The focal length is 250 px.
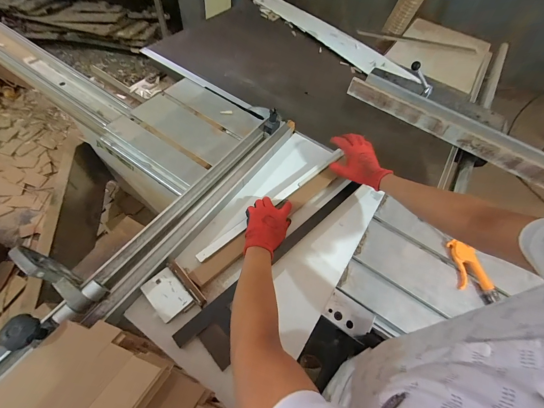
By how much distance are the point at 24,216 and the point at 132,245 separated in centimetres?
147.1

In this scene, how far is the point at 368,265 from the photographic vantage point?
25.34 inches

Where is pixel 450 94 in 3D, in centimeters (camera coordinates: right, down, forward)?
(70.0, -43.1, 98.8)

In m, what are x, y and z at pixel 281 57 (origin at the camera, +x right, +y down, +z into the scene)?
(0.040, -0.635, 1.090)

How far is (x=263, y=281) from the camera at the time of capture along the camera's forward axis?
44.3 cm

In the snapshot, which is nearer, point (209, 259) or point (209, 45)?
point (209, 259)

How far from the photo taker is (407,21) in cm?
118.0

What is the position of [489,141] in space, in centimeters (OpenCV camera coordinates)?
(70.0, -20.1, 80.8)

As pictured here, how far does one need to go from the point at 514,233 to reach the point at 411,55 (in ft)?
3.541

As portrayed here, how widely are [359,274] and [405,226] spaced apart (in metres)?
0.216

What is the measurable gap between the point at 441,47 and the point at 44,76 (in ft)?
5.596

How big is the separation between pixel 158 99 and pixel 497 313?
1.014m

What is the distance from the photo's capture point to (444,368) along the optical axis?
22.5 centimetres

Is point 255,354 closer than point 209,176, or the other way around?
point 255,354

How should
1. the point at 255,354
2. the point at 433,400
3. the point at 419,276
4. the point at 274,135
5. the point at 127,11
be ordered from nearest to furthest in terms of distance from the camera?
1. the point at 433,400
2. the point at 255,354
3. the point at 419,276
4. the point at 274,135
5. the point at 127,11

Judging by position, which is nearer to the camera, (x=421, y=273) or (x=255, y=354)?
(x=255, y=354)

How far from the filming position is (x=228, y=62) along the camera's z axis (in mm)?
1087

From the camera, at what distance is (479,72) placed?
1.126 m

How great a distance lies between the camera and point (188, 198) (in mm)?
619

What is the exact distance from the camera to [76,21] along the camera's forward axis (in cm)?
198.5

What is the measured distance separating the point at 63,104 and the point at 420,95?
1289 mm

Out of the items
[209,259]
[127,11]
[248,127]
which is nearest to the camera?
[209,259]

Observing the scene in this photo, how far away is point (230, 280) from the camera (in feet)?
1.886
